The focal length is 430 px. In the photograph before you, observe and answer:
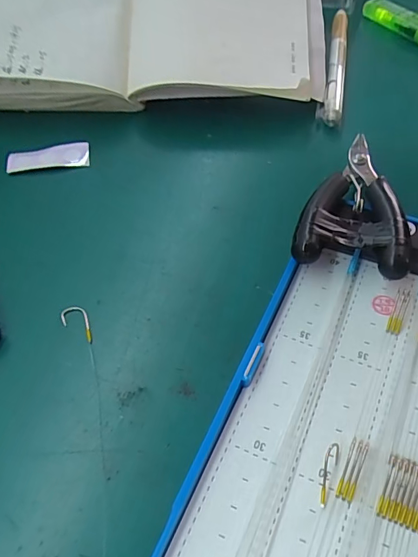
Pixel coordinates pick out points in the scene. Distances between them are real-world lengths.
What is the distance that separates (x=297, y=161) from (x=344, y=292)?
110mm

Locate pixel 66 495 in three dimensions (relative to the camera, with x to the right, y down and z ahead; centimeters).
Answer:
(-5.2, 8.0, 15.7)

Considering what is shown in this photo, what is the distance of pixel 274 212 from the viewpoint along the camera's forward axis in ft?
0.768

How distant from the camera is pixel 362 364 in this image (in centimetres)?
17.3

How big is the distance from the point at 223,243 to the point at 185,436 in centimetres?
10.0

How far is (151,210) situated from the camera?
238mm

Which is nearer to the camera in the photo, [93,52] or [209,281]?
[209,281]

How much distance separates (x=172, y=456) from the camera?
0.531 ft

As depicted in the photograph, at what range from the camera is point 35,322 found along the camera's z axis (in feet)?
0.655

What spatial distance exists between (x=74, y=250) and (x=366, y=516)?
0.176 metres

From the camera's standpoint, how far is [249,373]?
0.169 m

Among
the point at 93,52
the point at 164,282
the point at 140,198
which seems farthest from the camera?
the point at 93,52

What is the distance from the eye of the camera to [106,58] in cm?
27.6

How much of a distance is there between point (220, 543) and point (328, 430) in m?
0.055

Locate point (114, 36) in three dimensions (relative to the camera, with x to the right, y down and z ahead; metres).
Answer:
(-0.059, -0.152, 0.283)

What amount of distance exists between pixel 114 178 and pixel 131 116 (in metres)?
0.062

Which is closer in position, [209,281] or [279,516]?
[279,516]

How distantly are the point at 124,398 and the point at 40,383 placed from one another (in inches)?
1.45

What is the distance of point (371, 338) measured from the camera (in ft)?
0.588

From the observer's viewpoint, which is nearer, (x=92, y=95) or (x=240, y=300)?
(x=240, y=300)

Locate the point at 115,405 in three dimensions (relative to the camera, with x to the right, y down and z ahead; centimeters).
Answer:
(-3.8, 5.3, 17.5)

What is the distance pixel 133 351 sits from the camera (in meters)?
0.189

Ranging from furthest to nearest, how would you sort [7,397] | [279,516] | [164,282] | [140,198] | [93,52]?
[93,52] → [140,198] → [164,282] → [7,397] → [279,516]
